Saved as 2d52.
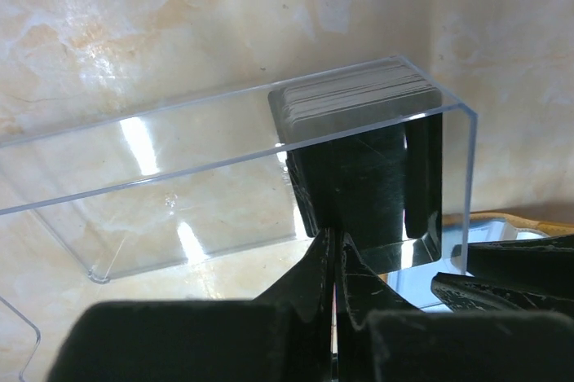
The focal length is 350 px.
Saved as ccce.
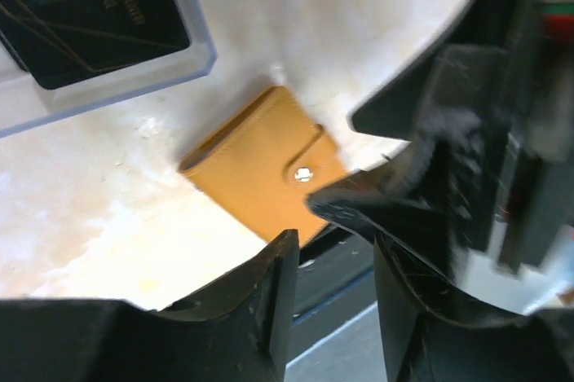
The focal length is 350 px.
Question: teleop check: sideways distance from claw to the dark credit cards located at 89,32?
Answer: Left 3.4 inches

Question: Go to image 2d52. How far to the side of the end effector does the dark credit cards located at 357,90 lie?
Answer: Right 0.4 inches

